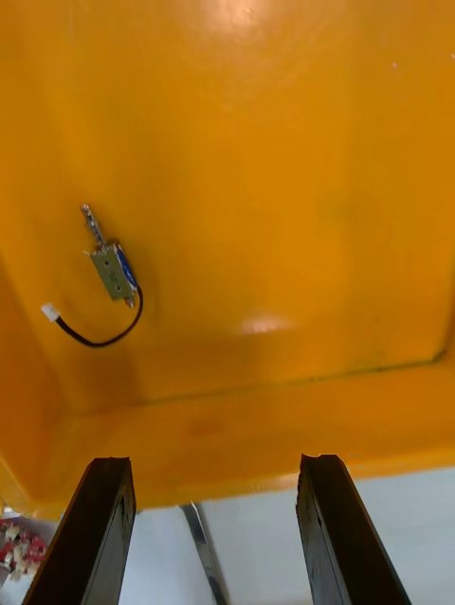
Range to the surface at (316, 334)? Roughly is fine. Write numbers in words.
Twenty-five centimetres

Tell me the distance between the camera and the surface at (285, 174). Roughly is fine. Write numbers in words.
Nineteen centimetres

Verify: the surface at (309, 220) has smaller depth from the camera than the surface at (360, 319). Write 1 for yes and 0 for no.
1

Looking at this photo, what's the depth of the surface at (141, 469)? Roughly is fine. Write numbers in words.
Twenty-two centimetres

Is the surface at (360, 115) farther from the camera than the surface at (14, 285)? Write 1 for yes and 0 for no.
0

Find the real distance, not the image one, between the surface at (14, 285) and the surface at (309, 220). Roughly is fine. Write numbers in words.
Seventeen centimetres

